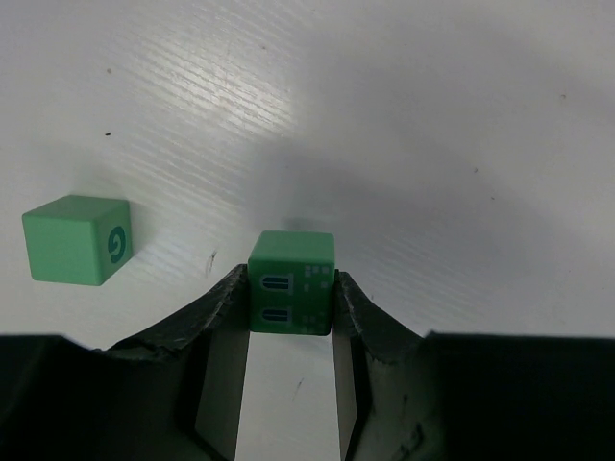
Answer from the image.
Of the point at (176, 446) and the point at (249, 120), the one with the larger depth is the point at (249, 120).
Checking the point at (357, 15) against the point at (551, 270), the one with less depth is the point at (357, 15).
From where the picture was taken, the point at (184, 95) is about 15.9 cm away.
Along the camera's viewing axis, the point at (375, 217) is 17.5 cm out.
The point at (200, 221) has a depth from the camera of 17.7 cm.
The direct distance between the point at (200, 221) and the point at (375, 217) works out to 8.1 cm.
